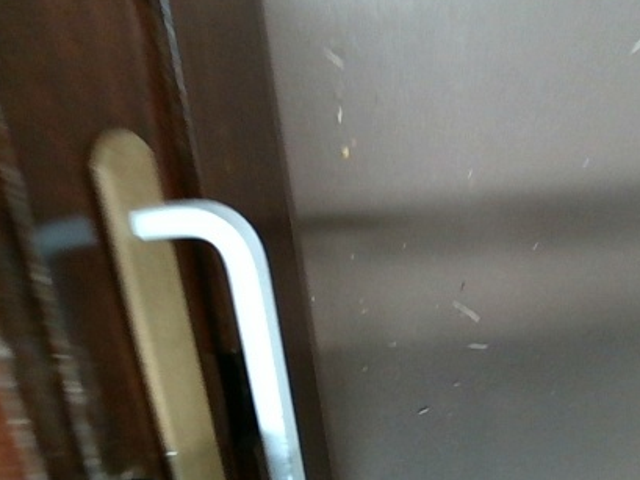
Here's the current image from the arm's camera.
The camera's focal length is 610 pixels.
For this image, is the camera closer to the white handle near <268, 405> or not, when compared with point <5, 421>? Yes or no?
no
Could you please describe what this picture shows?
A slightly blurry close-up shows a bent, pale metallic bar and a tan strip with a rounded end against dark brown wood, beside a grey surface scattered with small flecks.
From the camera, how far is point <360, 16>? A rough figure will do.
Depth: 11 in.
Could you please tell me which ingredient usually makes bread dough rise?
Yeast
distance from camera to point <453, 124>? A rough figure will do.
Looks like 12 in.
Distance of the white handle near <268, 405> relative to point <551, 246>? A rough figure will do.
Around 7 in, point to point.
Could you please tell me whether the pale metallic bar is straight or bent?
It is bent.
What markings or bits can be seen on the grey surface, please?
It is dotted with small, mostly pale flecks and slivers.
